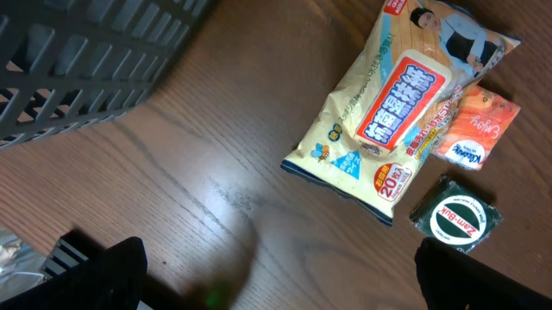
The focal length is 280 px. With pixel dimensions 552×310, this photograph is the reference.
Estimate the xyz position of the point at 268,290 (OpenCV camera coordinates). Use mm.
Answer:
(-11, 170, 351)

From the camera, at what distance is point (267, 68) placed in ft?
1.00

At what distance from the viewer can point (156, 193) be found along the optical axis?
0.34m

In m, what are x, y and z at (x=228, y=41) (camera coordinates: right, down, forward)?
(-0.053, -0.124, 0.302)

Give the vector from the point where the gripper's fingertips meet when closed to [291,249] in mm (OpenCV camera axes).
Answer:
(17, 79, 243)

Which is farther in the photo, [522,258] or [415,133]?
[522,258]

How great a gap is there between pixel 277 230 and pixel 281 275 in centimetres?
5.9

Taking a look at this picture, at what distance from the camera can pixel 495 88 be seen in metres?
0.29

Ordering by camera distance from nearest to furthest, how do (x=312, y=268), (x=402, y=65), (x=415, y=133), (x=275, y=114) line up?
1. (x=402, y=65)
2. (x=415, y=133)
3. (x=275, y=114)
4. (x=312, y=268)

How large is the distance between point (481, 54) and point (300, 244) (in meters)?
0.26

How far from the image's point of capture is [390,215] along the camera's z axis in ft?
0.97

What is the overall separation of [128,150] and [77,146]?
0.216 feet

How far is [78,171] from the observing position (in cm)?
34.4

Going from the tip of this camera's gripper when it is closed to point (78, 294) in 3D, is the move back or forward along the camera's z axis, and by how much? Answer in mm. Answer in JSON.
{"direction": "back", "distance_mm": 26}

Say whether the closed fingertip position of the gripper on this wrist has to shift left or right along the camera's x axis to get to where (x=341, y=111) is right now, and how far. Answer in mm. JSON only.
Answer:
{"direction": "right", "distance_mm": 63}

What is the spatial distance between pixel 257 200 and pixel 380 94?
177mm

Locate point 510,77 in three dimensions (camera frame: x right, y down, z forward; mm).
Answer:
(240, -80, 285)

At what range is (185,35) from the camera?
0.27 meters

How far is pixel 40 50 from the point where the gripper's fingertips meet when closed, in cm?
14.8

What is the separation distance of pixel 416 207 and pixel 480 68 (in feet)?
0.51

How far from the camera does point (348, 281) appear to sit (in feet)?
1.11

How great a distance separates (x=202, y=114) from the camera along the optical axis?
319 mm

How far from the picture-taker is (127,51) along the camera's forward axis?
20.0 cm

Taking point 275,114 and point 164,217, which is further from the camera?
point 164,217

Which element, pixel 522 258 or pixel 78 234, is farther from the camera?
pixel 78 234

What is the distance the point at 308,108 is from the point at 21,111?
235 millimetres

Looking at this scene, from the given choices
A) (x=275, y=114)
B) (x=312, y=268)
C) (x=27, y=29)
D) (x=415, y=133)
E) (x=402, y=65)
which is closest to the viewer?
(x=27, y=29)
